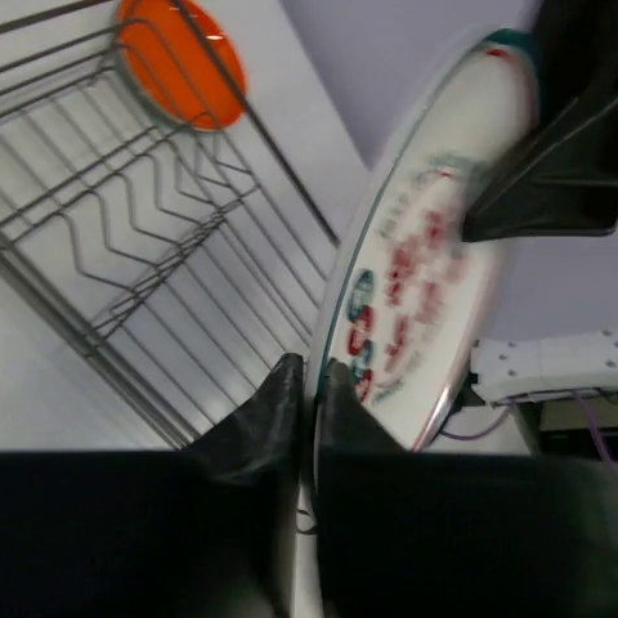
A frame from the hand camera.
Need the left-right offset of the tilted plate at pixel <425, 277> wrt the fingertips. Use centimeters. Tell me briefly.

For the tilted plate at pixel <425, 277>: 4.5 cm right.

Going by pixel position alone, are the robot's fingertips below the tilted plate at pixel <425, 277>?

Yes.

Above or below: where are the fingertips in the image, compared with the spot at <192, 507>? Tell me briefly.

In the image, the fingertips are above the spot at <192, 507>.

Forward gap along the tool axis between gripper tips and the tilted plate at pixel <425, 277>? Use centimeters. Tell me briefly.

Roughly 5.7 cm ahead of the tips.

